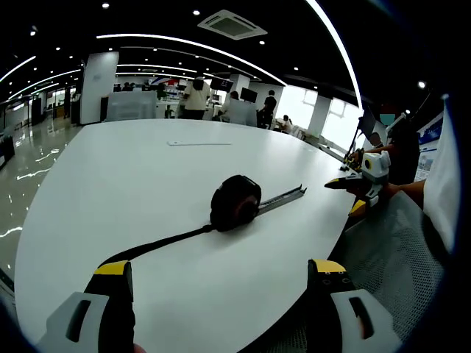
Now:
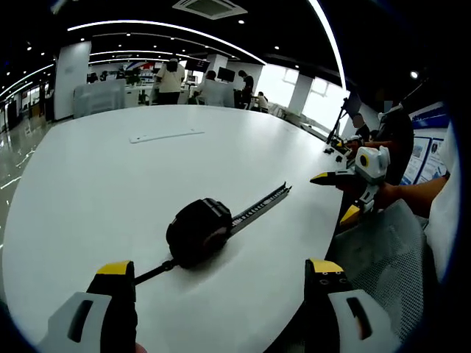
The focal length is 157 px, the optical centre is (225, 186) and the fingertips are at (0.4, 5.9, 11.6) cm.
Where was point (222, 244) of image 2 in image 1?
[251, 219]
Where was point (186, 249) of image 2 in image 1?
[222, 216]
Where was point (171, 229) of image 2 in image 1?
[214, 197]
